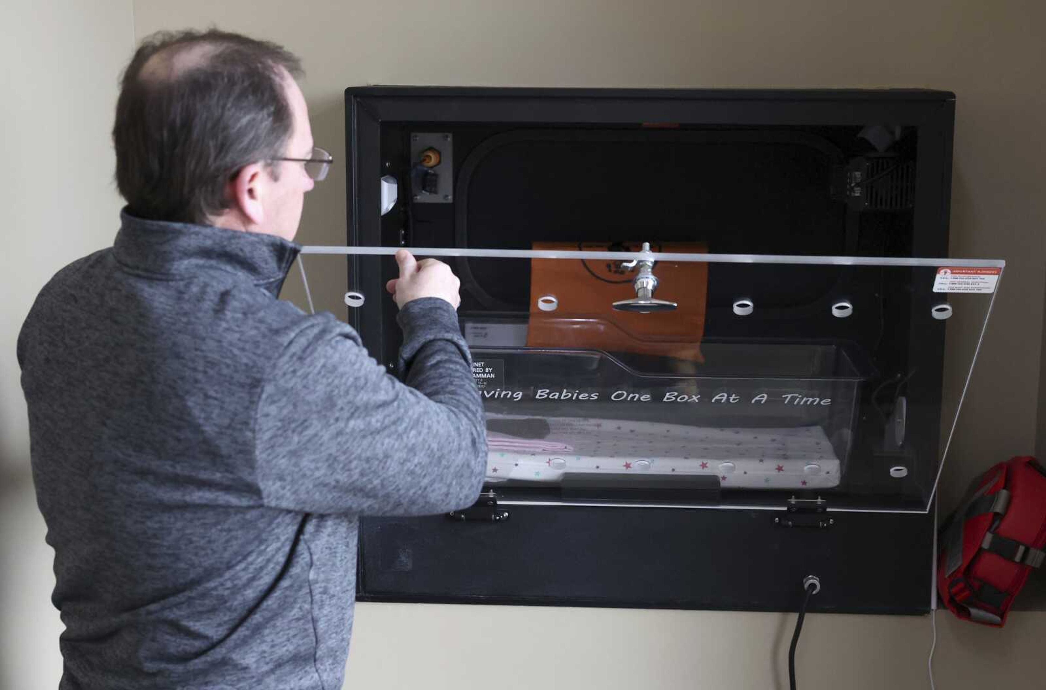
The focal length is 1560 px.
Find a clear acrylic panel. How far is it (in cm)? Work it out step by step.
Pixel: (705, 369)
Opposite edges: (313, 291), (961, 390)
Size in the image = √((961 - 313)² + (390 - 291)²) = 656 px
Physical size ≈ 85.9 cm
Distance = focal length · physical size / size in the image = 1560 · 85.9 / 656 = 204.3 cm
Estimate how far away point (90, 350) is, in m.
1.52
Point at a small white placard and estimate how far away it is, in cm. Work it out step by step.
Pixel: (966, 280)
Opposite edges: (933, 281), (998, 279)
Size in the image = √((998 - 933)² + (281 - 279)²) = 65 px
Physical size ≈ 8.1 cm
Distance = focal length · physical size / size in the image = 1560 · 8.1 / 65 = 194.4 cm
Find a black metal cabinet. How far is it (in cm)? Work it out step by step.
Pixel: (672, 200)
Opposite edges: (408, 87), (927, 605)
Size in the image = √((927 - 408)² + (605 - 87)²) = 733 px
Physical size ≈ 103.3 cm
Distance = focal length · physical size / size in the image = 1560 · 103.3 / 733 = 219.8 cm
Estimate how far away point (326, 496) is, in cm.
152.3
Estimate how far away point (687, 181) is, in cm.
223.4
